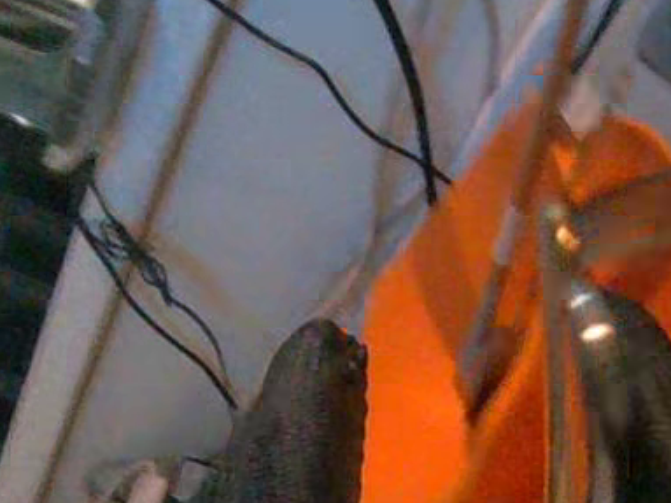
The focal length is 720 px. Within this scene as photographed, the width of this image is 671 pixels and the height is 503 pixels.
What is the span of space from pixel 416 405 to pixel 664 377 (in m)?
0.258

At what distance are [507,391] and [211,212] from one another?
32.6cm

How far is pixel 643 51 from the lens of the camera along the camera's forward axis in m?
0.332

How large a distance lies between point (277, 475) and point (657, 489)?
0.037 metres

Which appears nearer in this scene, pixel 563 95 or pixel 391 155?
pixel 563 95

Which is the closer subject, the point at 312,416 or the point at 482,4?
the point at 312,416

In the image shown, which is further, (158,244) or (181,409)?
(181,409)

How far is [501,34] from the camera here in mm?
410

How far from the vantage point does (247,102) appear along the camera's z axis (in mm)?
431

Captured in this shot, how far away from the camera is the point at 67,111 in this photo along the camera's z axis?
400 mm

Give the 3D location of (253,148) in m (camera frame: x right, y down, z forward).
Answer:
(-0.050, -0.062, 0.445)

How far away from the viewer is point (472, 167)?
31.8cm

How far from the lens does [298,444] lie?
0.232ft

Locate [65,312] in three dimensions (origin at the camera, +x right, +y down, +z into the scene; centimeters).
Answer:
(-18.7, 4.4, 51.1)

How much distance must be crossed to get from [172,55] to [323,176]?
0.360ft

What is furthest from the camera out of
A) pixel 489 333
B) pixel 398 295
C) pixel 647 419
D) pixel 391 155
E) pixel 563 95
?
pixel 391 155

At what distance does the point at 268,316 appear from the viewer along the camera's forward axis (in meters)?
0.508

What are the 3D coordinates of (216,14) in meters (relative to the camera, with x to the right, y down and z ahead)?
(-0.064, -0.129, 0.404)

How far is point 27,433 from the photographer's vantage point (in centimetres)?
57.8

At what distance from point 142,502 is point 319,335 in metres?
0.489

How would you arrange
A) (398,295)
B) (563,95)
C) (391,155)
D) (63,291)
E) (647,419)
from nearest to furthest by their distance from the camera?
(647,419), (563,95), (398,295), (391,155), (63,291)

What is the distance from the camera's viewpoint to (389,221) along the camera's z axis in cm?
45.4
